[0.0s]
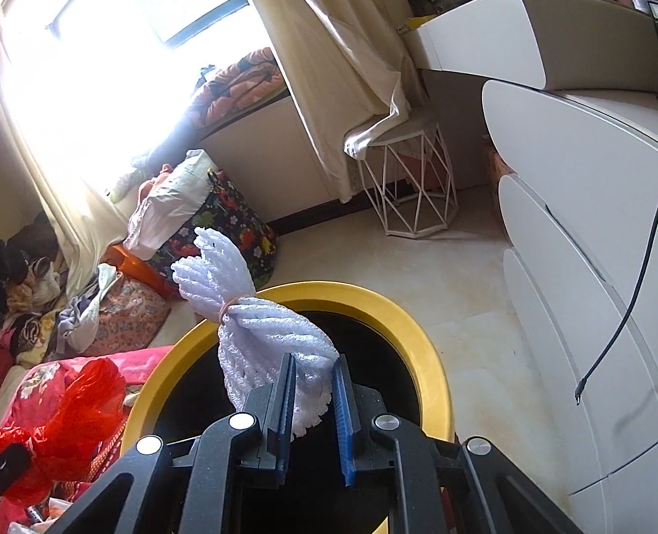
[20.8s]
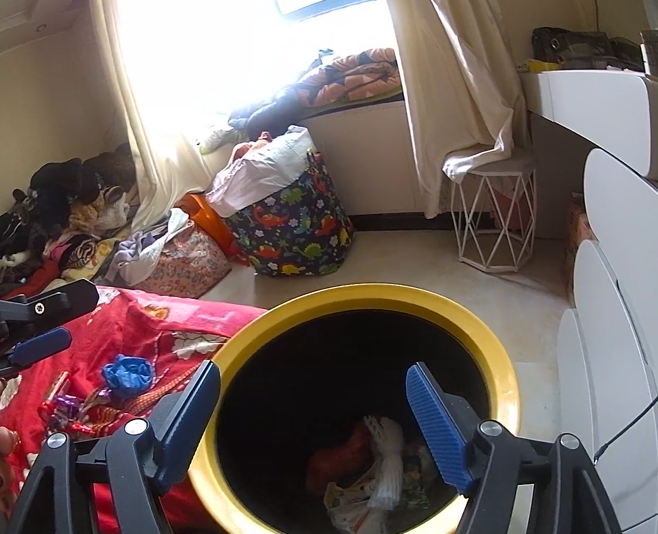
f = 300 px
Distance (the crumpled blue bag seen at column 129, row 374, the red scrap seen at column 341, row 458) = 0.295m
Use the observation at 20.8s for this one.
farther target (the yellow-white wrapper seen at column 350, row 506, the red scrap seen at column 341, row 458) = the red scrap
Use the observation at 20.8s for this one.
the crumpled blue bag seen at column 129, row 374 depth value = 0.276m
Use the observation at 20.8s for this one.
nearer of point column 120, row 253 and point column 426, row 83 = point column 426, row 83
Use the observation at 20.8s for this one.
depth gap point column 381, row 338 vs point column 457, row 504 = 0.192m
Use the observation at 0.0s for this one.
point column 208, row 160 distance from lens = 1.122m
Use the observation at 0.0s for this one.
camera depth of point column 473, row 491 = 0.052m
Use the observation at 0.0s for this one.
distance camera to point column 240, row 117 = 1.173m
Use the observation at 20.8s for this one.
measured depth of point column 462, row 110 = 0.924m
